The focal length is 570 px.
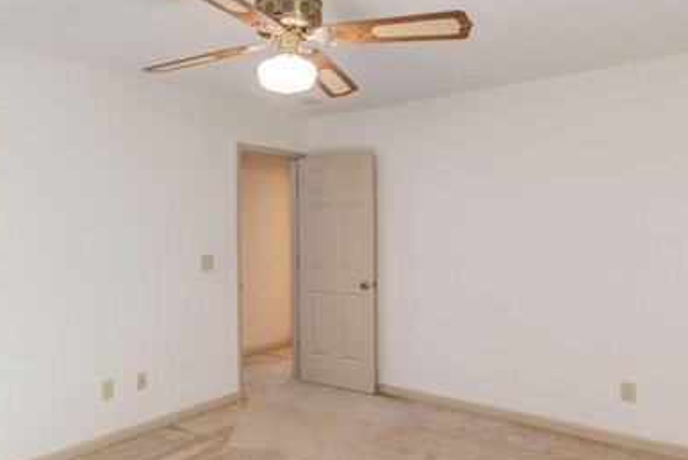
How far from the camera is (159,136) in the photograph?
3.76 meters

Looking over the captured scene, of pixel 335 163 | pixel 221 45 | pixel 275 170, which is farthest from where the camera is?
pixel 275 170

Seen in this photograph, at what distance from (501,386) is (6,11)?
3.78m

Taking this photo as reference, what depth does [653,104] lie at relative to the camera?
3.59 meters

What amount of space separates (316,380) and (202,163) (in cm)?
216

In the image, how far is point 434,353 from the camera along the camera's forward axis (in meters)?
4.47

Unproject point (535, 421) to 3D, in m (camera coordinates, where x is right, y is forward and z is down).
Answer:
(1.28, 4.01, 1.30)

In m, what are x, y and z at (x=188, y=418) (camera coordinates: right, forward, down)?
(-1.10, 3.92, 1.32)

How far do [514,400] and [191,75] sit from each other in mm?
3107

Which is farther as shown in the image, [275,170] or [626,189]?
[275,170]

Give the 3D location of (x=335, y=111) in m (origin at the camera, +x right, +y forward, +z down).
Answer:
(-0.08, 4.76, -0.99)

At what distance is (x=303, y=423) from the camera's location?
3.92 metres

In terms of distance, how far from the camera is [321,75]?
230cm

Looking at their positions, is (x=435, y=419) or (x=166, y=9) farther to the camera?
(x=435, y=419)

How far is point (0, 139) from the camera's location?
2890 mm

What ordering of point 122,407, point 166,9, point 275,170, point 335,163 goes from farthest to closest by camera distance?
1. point 275,170
2. point 335,163
3. point 122,407
4. point 166,9

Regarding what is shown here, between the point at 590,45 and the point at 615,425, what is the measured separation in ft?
7.57

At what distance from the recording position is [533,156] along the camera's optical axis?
4.03m

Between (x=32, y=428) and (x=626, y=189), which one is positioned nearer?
(x=32, y=428)

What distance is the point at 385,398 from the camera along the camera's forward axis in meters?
4.58

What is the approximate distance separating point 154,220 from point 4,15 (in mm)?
1580

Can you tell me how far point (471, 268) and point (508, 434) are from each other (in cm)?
115

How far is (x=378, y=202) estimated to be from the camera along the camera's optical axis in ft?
15.6
